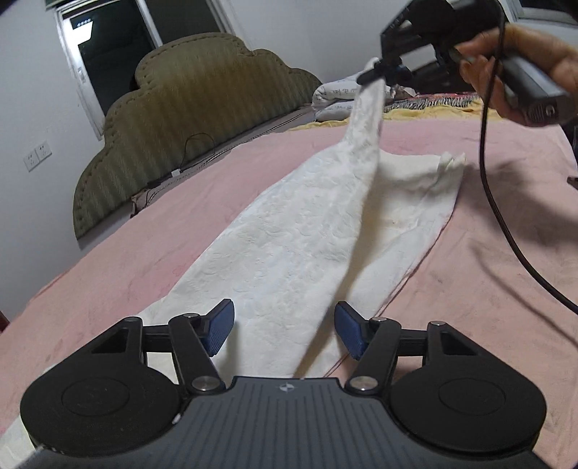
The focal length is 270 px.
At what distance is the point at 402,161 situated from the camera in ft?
1.032

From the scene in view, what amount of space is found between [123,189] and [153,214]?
2.987 ft

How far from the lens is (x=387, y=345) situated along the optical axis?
0.262 feet

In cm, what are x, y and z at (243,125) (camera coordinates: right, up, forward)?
(-28.3, 79.8, 169.4)

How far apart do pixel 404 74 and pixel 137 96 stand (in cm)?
155.3

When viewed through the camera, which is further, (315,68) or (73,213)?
(315,68)

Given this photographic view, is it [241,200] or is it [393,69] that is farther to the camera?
[241,200]

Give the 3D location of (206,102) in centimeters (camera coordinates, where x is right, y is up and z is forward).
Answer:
(-50.2, 89.7, 150.1)

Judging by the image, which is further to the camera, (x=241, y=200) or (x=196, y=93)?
(x=196, y=93)

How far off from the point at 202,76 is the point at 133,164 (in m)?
0.728

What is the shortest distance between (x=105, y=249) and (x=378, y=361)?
0.638 meters

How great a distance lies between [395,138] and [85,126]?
61.70 inches

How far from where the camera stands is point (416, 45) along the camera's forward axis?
0.610 ft

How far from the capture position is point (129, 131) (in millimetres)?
1238

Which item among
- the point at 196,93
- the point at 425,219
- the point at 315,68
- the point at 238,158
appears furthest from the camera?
the point at 315,68

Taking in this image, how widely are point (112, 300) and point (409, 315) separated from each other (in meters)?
0.349

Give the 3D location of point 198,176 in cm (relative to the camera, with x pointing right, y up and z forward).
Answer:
(-24.7, 19.2, 73.4)

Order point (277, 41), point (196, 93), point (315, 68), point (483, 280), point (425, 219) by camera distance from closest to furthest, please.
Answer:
point (483, 280)
point (425, 219)
point (196, 93)
point (277, 41)
point (315, 68)

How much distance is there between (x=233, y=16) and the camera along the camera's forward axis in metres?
1.476

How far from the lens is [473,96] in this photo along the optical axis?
1.988 feet

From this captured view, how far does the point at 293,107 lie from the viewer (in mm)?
1946

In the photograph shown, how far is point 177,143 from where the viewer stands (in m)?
1.431

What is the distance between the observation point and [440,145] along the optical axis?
1.111ft
